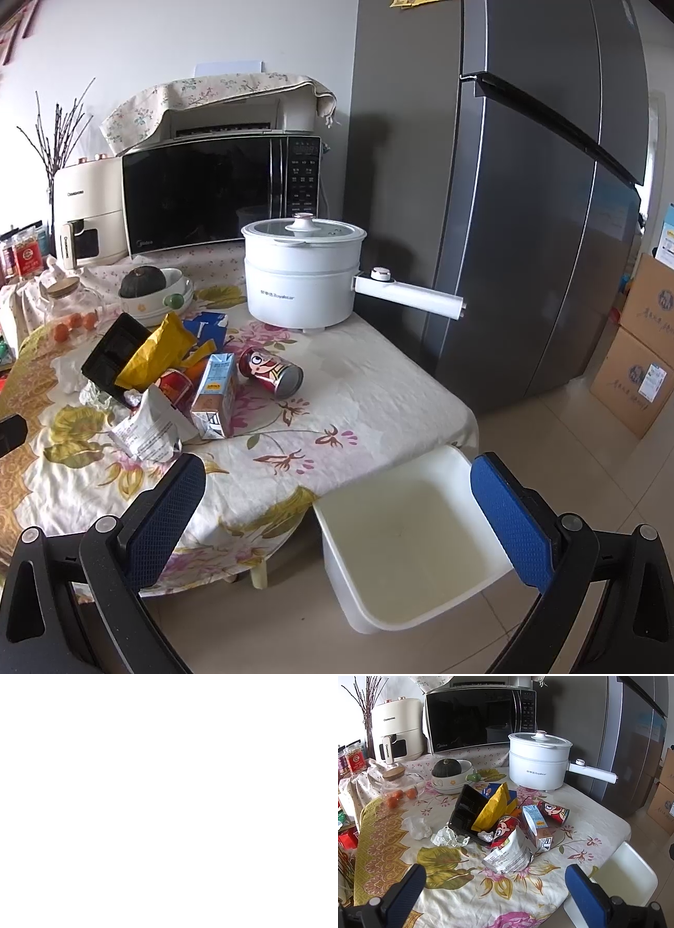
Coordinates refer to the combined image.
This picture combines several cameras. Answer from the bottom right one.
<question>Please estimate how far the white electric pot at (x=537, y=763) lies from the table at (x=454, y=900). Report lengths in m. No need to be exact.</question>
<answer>0.45 meters</answer>
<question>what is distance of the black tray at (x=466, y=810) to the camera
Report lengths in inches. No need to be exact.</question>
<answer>14 inches</answer>
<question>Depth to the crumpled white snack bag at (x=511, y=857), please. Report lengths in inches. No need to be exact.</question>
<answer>12 inches</answer>
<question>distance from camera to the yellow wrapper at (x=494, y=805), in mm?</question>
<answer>357 millimeters</answer>
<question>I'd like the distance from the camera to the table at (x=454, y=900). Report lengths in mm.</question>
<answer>266 millimeters</answer>
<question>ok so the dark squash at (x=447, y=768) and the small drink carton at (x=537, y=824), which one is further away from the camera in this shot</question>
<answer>the dark squash</answer>
